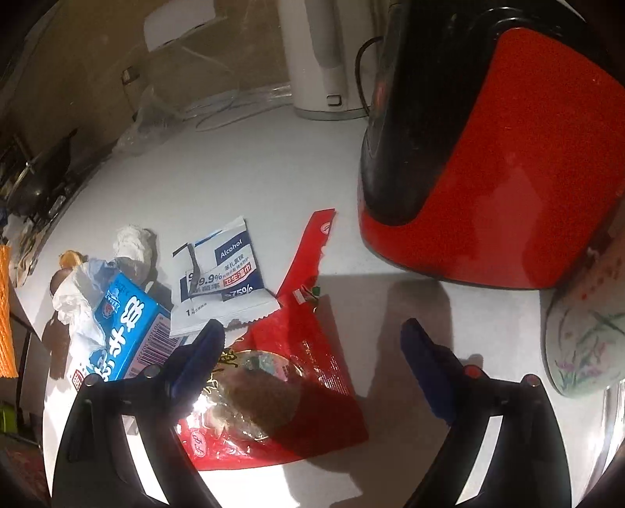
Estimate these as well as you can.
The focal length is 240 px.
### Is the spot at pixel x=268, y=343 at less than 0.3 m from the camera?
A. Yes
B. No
A.

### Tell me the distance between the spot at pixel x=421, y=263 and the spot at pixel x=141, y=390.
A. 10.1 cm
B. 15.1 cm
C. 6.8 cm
B.

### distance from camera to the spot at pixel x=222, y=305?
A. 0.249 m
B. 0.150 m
B.

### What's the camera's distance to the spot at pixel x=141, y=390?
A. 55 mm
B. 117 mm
A.

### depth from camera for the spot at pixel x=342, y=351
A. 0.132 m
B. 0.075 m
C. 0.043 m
A.

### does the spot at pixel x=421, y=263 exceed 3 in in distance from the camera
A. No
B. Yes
B.

